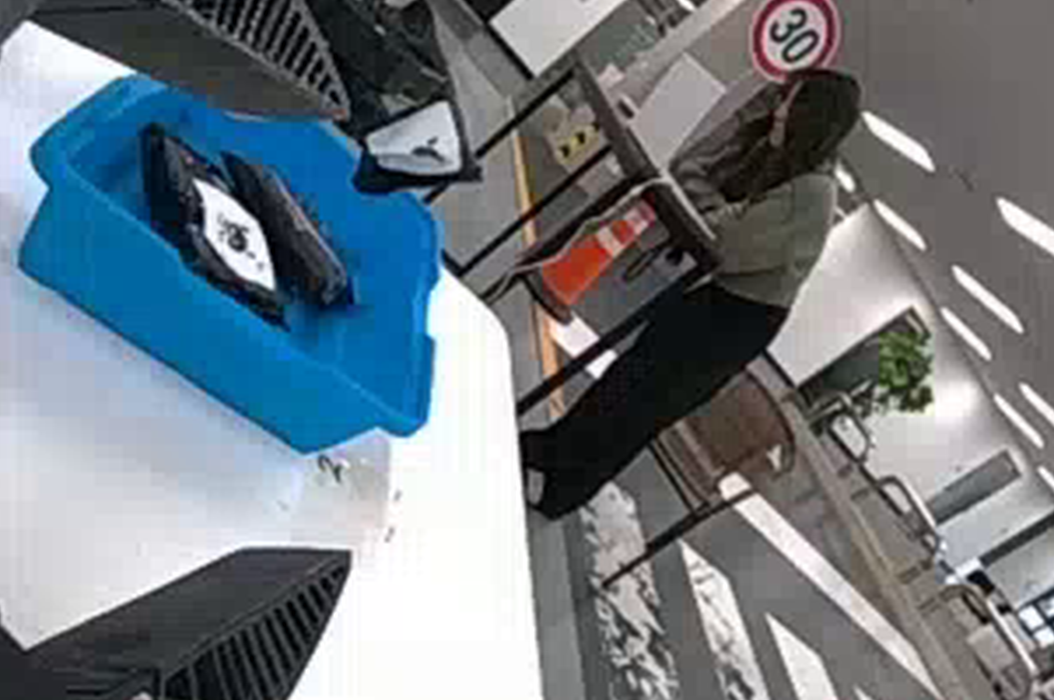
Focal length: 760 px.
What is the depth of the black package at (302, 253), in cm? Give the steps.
Actual span ~ 11.3 cm
Opposite edges: (256, 167), (329, 302)
Span in the image = sqrt((329 - 256)**2 + (302 - 167)**2) = 153 px
Distance from the camera = focal length * actual span / span in the image = 760 * 11.3 / 153 = 56.1 cm
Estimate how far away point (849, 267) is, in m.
6.30
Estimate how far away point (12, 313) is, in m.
0.36
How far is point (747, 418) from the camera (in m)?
2.68
